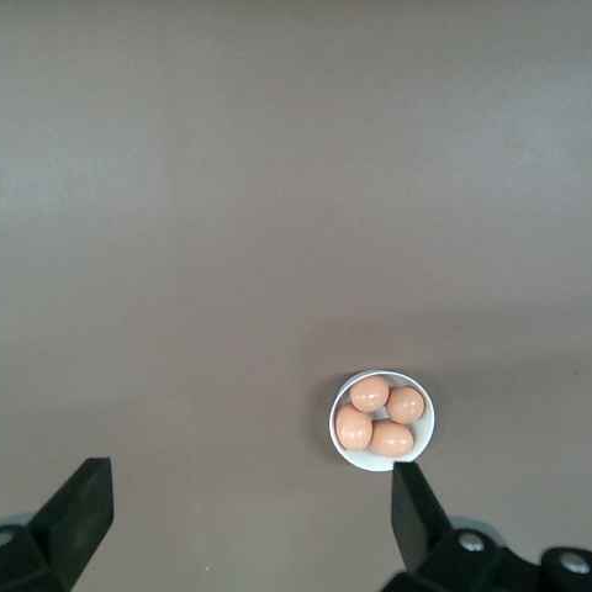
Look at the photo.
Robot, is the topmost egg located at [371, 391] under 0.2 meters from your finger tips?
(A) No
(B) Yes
(A)
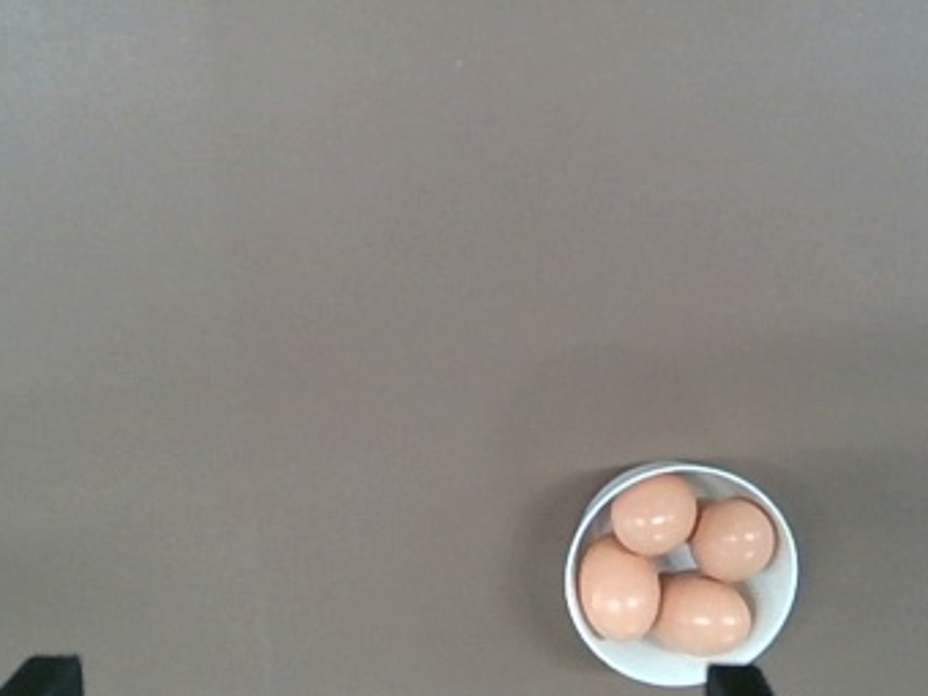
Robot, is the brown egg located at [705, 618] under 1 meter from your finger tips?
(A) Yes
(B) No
(A)
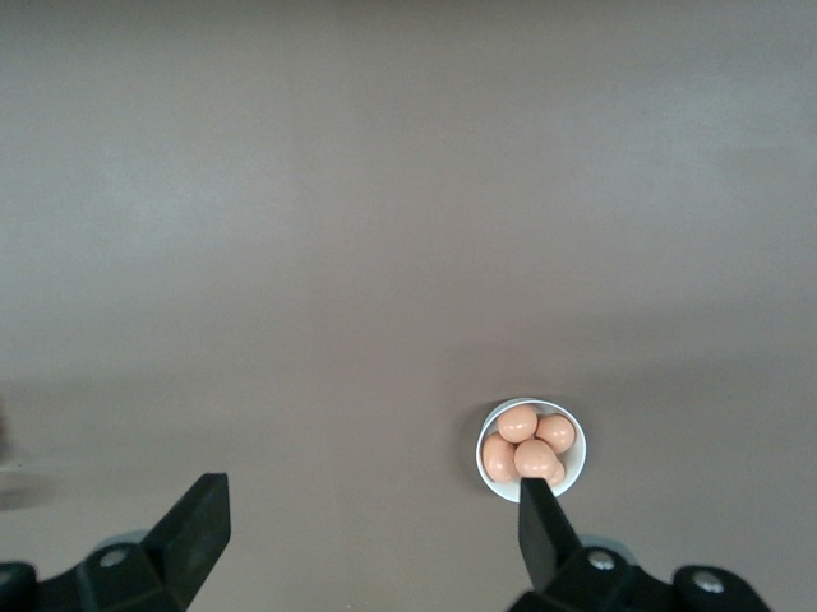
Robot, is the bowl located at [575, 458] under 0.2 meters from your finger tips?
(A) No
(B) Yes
(A)
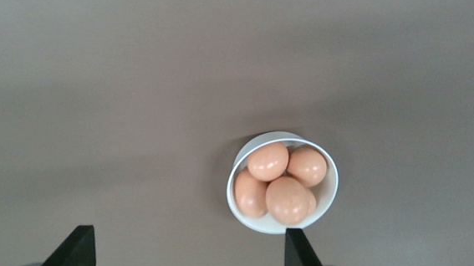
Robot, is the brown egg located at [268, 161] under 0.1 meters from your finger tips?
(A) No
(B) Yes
(A)
